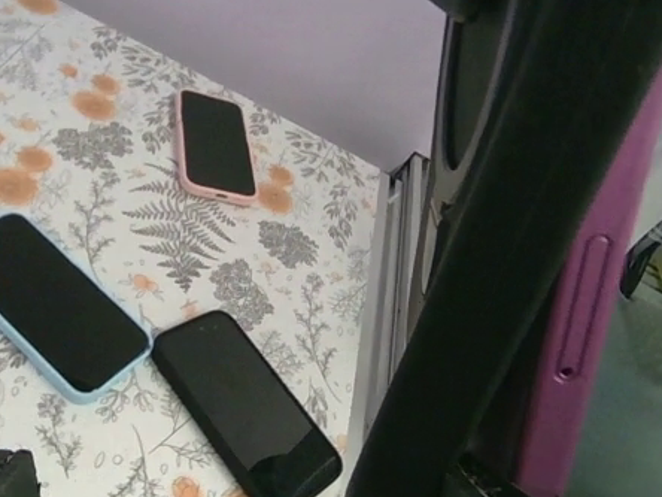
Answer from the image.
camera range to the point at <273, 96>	797 mm
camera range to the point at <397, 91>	784 mm
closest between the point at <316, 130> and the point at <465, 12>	The point at <465, 12>
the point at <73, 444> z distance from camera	376 mm
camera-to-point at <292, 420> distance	463 mm
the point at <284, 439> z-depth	449 mm
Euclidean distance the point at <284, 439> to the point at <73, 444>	144 mm
